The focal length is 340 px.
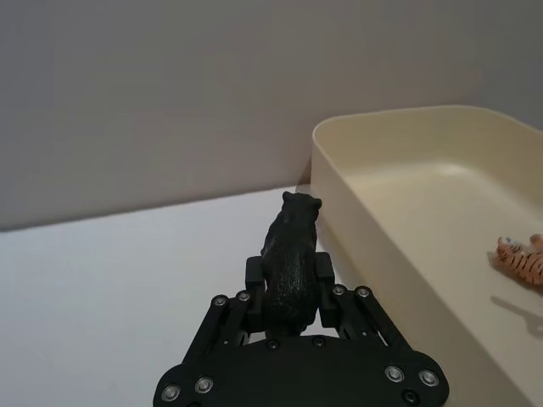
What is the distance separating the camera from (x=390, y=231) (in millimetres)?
326

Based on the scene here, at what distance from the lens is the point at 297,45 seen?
0.29 metres

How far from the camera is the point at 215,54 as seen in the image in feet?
0.90

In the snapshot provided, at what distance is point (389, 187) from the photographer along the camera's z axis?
0.38 m

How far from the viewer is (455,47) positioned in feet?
1.14

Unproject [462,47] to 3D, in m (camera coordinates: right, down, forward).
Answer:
(0.200, -0.159, 0.350)

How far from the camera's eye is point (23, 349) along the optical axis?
0.22m

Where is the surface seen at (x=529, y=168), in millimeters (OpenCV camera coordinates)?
(277, -33, 358)

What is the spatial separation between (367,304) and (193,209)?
0.24 m

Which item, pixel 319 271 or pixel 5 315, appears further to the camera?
pixel 5 315

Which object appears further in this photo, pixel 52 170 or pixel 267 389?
pixel 52 170

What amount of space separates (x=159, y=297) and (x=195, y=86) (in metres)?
0.17

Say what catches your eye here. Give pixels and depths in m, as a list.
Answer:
- panther [291, 250]: 0.161 m

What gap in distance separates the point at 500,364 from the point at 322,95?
259mm

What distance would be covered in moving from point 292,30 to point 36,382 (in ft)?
1.02

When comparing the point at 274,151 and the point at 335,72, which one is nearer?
the point at 335,72

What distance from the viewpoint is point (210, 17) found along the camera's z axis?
25.6 centimetres

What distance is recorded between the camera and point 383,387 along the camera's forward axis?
3.90 inches
